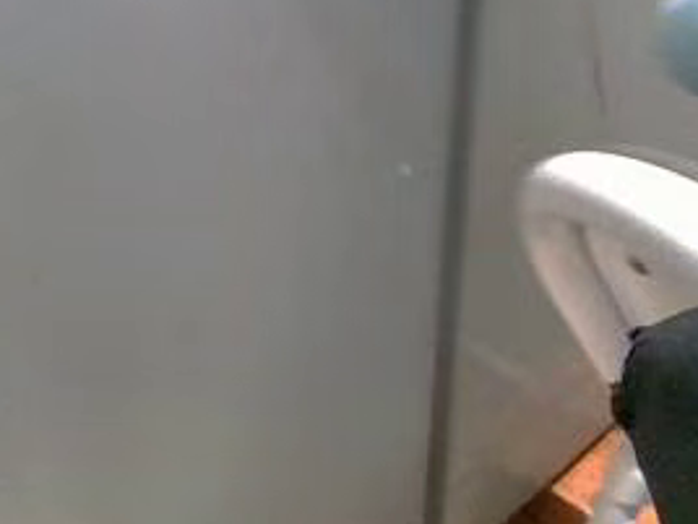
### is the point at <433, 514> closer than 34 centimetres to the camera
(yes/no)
no

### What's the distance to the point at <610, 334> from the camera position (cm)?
38.1

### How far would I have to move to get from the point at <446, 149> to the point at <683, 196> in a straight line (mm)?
302

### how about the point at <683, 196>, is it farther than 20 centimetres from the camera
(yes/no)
yes

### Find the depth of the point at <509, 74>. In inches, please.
22.4

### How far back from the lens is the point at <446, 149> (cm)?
56.3

